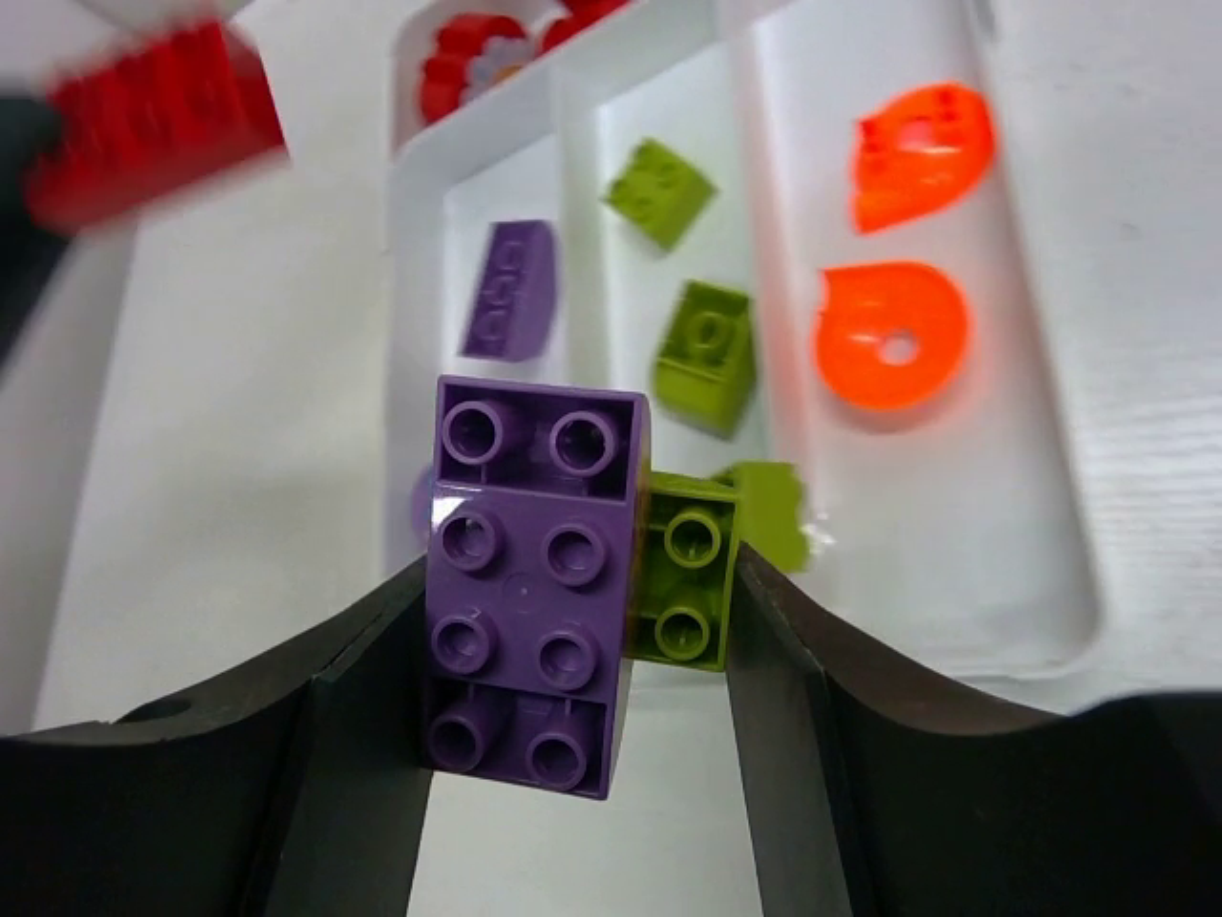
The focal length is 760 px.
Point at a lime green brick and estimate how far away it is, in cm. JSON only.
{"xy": [680, 616], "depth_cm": 13.2}
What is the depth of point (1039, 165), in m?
0.235
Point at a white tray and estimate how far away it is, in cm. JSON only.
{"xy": [948, 539], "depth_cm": 22.8}
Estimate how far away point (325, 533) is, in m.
0.414
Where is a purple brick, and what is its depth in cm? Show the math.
Pixel: (541, 467)
Edges: (521, 783), (546, 386)
Size in the image = sqrt((546 - 521)^2 + (783 - 386)^2) = 398 px
Real size ≈ 6.1 cm
Depth = focal length * real size / size in the image = 760 * 6.1 / 398 = 11.6 cm
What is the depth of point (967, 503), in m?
0.227
